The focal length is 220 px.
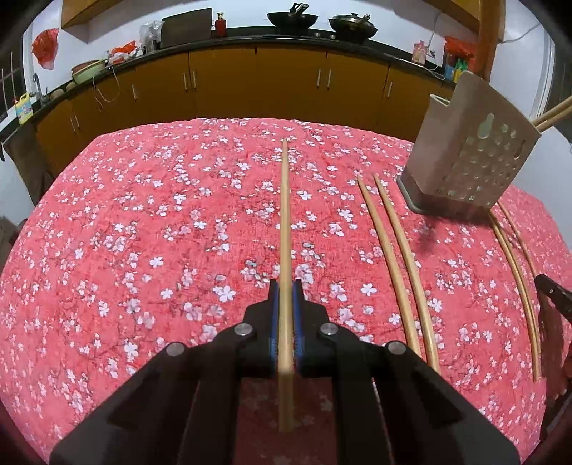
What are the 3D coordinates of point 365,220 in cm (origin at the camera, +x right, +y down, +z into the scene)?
(6.5, -1.0, 17.1)

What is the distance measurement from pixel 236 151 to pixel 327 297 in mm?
178

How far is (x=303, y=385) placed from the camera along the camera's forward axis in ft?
0.308

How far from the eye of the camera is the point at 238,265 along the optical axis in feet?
0.450

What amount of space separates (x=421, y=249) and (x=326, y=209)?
8.7 cm

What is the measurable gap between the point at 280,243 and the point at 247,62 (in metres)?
1.192

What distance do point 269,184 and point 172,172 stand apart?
0.101m

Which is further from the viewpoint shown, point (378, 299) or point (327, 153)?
point (327, 153)

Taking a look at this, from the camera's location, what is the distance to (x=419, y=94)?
0.971 metres

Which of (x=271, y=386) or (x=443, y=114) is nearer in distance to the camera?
(x=271, y=386)

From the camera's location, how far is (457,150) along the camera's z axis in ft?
0.415

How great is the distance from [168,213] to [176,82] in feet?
4.112

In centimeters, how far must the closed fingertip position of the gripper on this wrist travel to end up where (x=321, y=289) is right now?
2.2

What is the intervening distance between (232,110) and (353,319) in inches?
51.29

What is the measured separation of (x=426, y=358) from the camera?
0.328 feet

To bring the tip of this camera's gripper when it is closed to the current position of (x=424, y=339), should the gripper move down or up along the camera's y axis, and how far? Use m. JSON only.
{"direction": "down", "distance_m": 0.033}

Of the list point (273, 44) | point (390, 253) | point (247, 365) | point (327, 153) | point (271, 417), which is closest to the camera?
point (247, 365)

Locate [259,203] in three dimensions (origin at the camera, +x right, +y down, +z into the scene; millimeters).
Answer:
(-21, -24, 174)

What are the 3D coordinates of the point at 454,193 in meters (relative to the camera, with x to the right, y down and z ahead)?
(0.162, -0.038, 0.162)

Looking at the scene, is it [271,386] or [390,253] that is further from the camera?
[390,253]

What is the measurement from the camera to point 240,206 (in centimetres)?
17.0

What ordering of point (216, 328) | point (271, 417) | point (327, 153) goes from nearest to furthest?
point (271, 417)
point (216, 328)
point (327, 153)

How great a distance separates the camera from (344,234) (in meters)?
0.160

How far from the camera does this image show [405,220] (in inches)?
6.91

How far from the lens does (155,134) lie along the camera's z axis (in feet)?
0.823

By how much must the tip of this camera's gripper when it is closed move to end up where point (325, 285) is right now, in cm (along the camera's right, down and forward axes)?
(2.5, -0.2, 0.2)

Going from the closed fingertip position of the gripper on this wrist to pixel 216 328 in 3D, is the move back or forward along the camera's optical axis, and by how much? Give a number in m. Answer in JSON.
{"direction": "back", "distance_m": 0.021}
